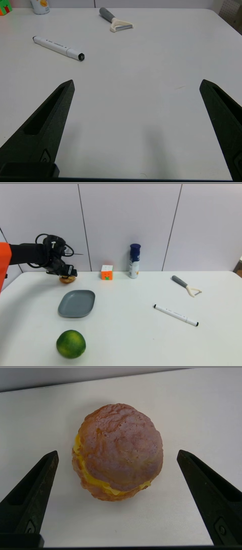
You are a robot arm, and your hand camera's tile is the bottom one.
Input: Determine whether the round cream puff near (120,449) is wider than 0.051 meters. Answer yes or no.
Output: Yes.
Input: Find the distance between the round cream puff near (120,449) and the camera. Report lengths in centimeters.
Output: About 10.5 centimeters.
